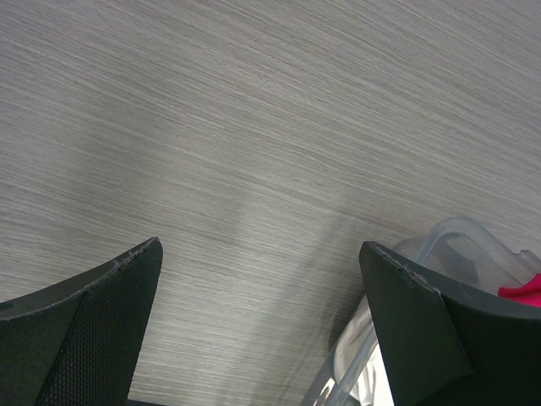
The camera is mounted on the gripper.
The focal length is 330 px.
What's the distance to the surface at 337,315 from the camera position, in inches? 14.0in
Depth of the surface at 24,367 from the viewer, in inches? 2.5in
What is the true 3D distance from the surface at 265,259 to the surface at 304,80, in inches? 7.6in
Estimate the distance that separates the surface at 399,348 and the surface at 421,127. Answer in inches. 13.7in
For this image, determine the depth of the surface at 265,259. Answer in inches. 13.2in
